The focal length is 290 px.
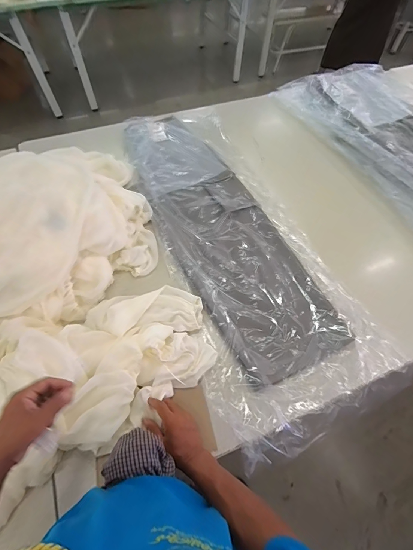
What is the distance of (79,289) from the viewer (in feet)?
2.286

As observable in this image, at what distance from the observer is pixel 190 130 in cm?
107.2

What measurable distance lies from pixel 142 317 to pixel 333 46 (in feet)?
8.311

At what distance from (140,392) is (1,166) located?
626 millimetres

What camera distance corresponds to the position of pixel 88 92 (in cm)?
217.2

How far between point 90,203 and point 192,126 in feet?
1.947

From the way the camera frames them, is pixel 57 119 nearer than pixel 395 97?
No

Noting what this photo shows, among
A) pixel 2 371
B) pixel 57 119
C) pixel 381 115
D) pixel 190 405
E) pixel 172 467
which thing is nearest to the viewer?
pixel 172 467

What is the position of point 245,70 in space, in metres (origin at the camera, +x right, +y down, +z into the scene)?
(0.326, -1.728, 2.407)

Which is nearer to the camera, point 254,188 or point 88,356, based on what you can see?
point 88,356

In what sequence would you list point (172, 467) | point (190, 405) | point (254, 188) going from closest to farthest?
point (172, 467) < point (190, 405) < point (254, 188)

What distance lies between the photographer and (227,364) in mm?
634

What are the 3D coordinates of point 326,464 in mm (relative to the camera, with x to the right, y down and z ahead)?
(486, 771, 1158)

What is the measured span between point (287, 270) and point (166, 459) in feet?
1.729

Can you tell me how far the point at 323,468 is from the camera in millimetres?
1151

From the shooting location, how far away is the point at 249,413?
1.932 ft

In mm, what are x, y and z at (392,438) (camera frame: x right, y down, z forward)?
(801, 702, 1225)

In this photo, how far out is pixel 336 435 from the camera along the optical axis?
1194 mm

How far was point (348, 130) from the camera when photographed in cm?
99.0

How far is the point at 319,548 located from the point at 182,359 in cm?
98.6

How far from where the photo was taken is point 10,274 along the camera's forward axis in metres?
0.608

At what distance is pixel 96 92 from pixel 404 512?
316.4 centimetres

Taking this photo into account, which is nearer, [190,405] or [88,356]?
[88,356]
